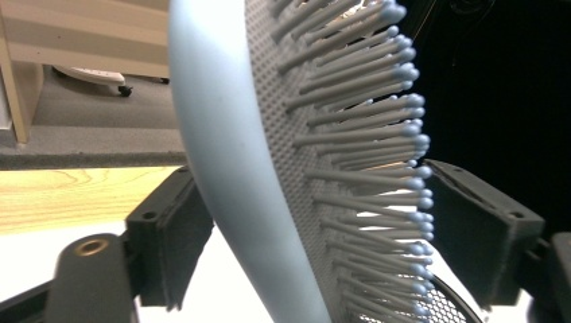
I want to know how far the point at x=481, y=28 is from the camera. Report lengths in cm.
111.0
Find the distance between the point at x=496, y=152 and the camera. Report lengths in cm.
106.5
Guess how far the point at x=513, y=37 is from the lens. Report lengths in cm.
101.5
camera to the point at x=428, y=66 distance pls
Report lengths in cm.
124.9
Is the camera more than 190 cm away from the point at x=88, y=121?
No.
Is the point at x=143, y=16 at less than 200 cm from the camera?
Yes.
